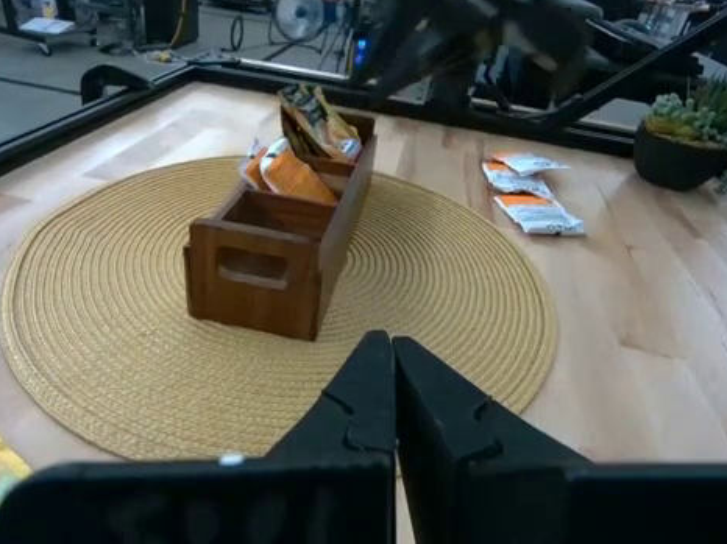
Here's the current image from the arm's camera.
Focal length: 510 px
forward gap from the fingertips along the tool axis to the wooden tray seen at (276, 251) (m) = 0.161
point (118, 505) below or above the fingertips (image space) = below
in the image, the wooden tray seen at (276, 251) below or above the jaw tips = above
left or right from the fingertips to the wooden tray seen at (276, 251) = left
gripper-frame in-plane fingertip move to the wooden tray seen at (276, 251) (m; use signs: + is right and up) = -0.050, -0.029
